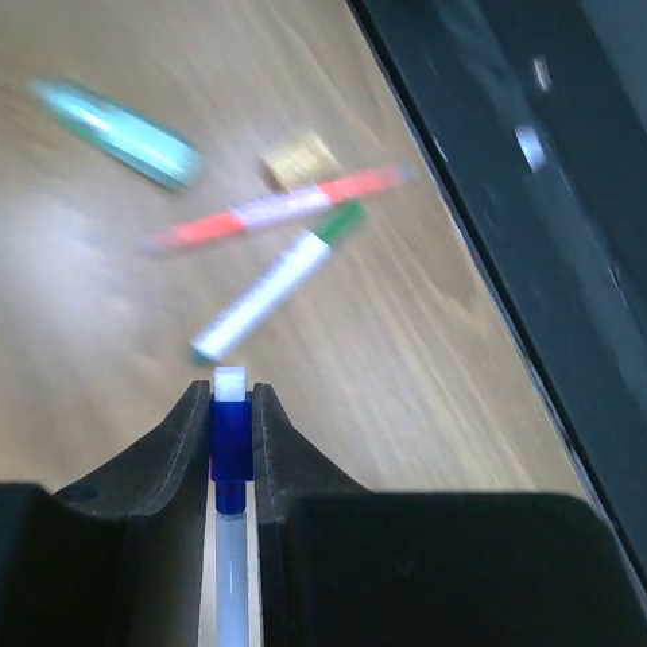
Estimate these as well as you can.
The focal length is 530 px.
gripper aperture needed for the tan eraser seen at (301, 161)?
Approximately 3.4 cm.

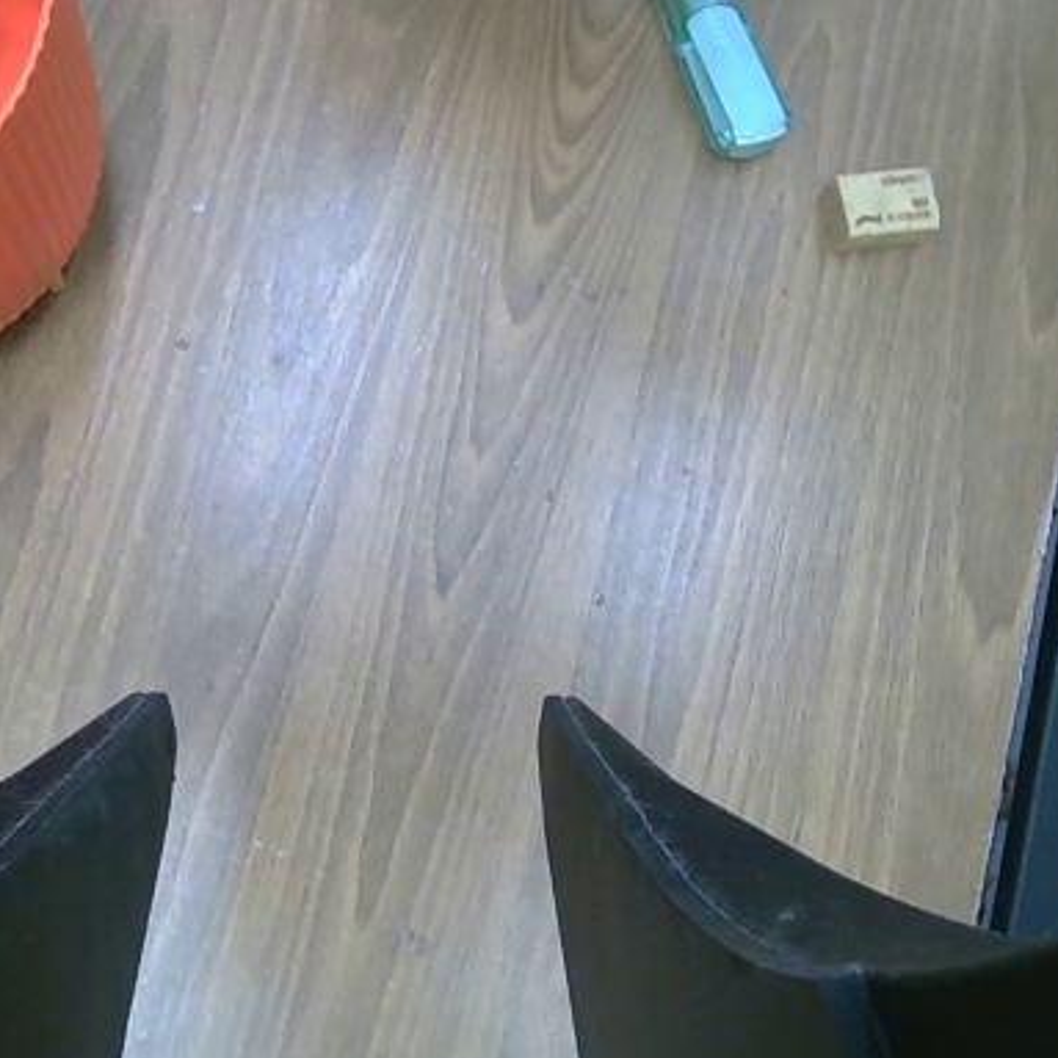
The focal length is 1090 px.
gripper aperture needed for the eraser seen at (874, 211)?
Approximately 2.5 cm.

